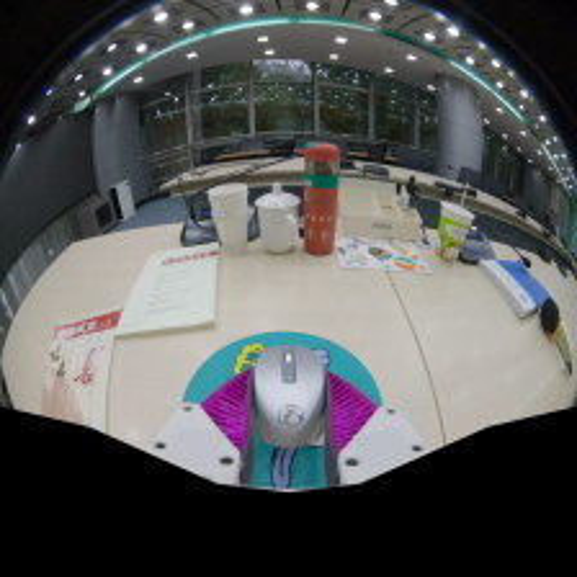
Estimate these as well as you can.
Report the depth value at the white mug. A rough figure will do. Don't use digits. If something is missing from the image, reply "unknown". Four hundred twelve millimetres.
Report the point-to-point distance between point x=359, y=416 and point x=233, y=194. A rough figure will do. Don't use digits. Three hundred ninety-three millimetres.
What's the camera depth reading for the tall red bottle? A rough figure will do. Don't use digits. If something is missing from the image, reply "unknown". Three hundred ninety-one millimetres.
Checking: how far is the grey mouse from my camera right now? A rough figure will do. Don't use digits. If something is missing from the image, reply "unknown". One hundred thirty millimetres.
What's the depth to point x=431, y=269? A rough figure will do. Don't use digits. Four hundred twenty millimetres.
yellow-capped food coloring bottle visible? Nope.
